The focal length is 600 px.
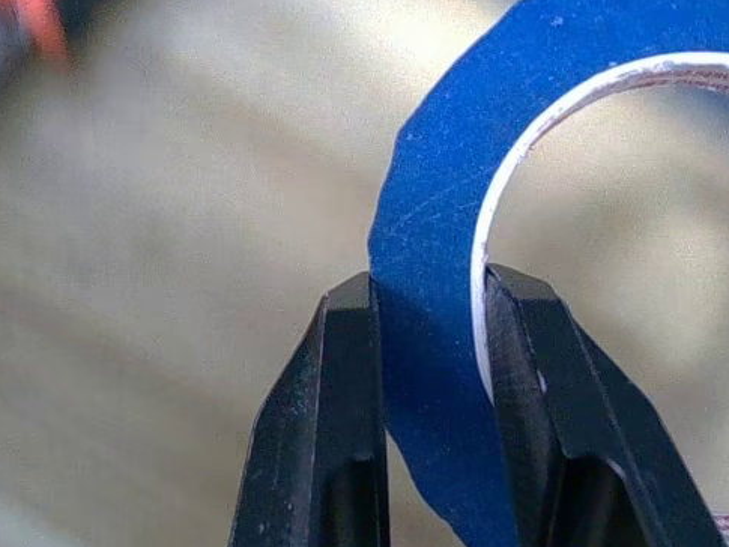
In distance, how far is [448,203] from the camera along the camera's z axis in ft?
0.314

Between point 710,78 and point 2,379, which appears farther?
point 2,379

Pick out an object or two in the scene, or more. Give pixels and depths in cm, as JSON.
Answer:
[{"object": "blue tape", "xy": [620, 14], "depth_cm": 9.6}]

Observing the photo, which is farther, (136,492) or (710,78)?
(136,492)

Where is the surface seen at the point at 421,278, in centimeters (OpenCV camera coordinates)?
(0.9, 0.1, 9.5)

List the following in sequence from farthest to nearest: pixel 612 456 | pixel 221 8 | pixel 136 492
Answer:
pixel 221 8
pixel 136 492
pixel 612 456

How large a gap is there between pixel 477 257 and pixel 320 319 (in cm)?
2.8

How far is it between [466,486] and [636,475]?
0.032 meters

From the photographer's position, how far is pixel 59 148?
15.1cm

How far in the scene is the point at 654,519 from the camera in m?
0.058

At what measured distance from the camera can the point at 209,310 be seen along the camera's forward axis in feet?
0.494

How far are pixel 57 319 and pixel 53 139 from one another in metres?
0.047

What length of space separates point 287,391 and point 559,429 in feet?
0.104

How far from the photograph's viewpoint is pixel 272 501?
6.2 centimetres

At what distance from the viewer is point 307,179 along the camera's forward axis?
16.3 cm

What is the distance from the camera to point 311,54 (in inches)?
6.75

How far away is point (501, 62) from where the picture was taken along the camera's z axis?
0.097 m

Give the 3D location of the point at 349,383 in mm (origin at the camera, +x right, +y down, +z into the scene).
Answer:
(-2, 13, 71)
